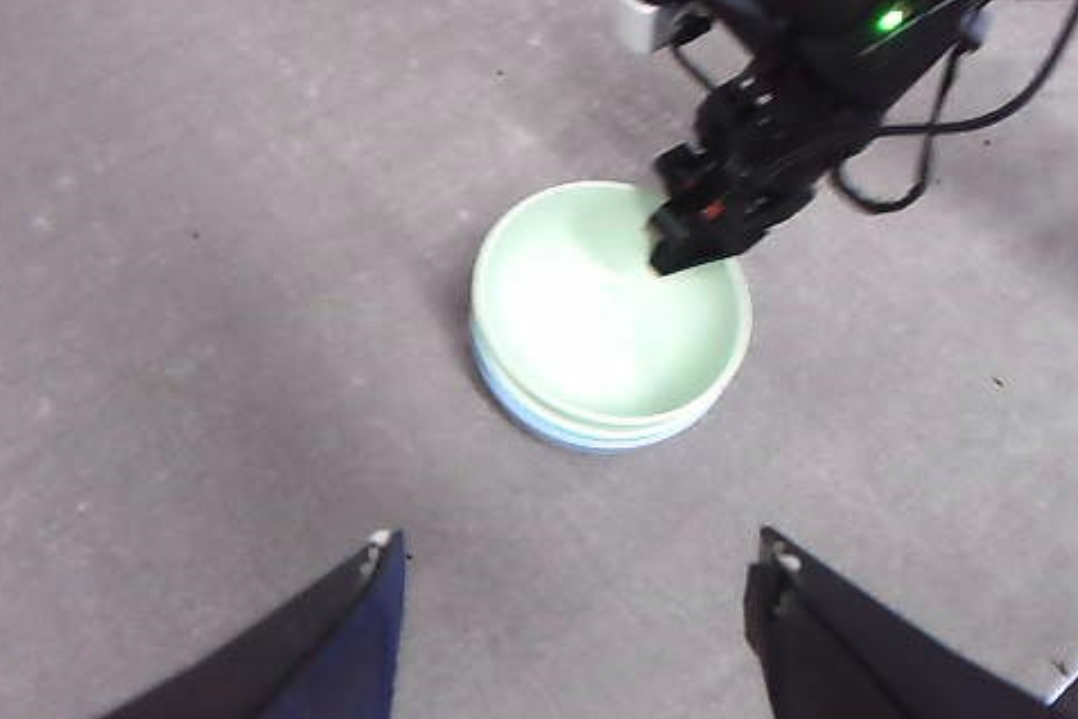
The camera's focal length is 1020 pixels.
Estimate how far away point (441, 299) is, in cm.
59.9
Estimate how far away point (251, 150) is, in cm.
64.6
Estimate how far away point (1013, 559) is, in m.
0.543
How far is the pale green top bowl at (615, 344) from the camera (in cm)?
56.5
